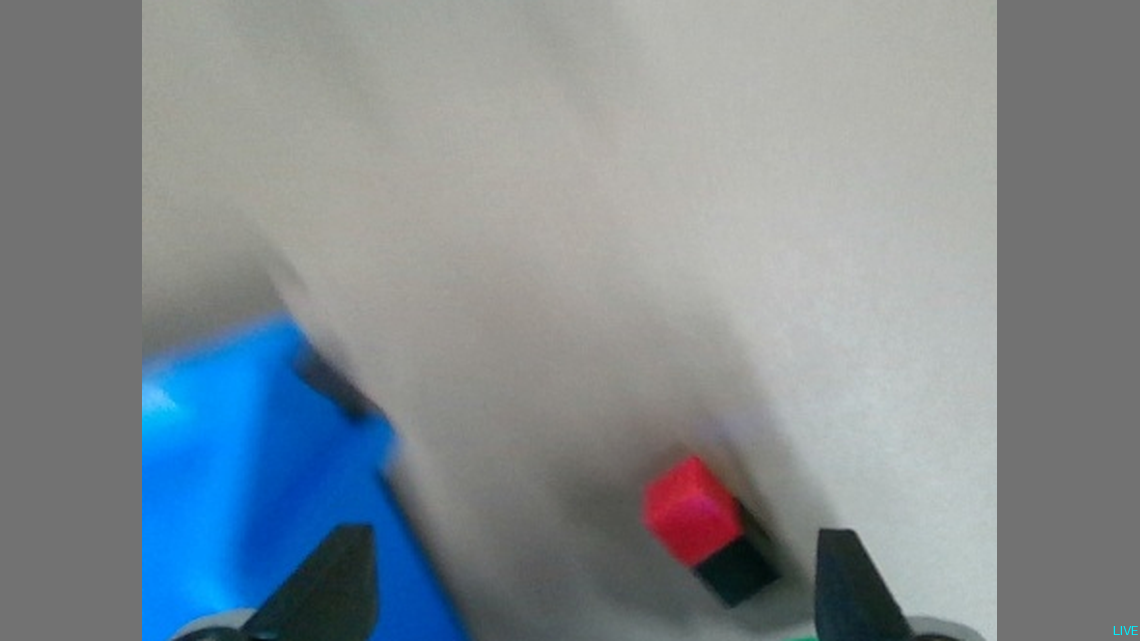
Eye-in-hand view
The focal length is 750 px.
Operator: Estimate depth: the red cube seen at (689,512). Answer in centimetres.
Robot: 35.6 centimetres
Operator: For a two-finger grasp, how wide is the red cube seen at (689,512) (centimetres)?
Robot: 4.3 centimetres
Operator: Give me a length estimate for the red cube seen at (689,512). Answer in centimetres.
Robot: 7.7 centimetres
